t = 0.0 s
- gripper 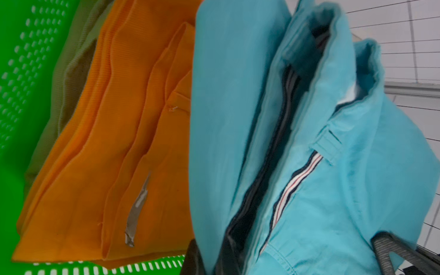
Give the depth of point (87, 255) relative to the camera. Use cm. 15.3 centimetres
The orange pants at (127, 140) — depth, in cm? 15.8 centimetres
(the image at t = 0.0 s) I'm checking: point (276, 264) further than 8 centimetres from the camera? yes
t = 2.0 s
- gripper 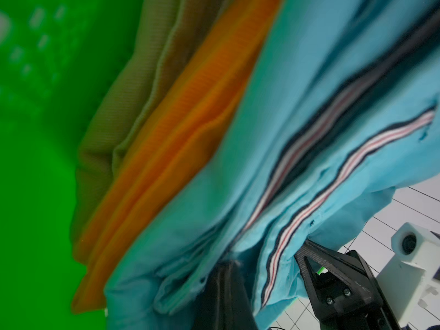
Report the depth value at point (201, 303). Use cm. 6.6 centimetres
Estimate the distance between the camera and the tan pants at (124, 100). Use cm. 8.3 centimetres
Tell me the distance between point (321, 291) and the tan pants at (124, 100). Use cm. 24.1 centimetres
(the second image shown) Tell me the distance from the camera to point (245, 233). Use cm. 8.7 centimetres
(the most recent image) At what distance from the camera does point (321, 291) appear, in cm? 19.7 centimetres
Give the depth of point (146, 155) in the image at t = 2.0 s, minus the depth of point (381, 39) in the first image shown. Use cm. -43.3 centimetres
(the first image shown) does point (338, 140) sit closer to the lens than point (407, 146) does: yes
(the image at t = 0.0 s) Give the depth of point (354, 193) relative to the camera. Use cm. 18.5 centimetres
